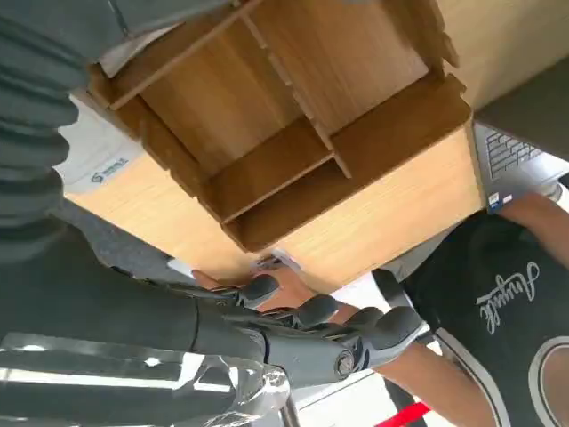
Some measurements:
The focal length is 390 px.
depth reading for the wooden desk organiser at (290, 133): 0.29 meters
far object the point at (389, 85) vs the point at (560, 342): the point at (560, 342)
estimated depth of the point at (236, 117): 0.29 meters
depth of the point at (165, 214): 0.43 meters
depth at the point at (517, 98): 0.41 meters
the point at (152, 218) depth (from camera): 0.43 meters
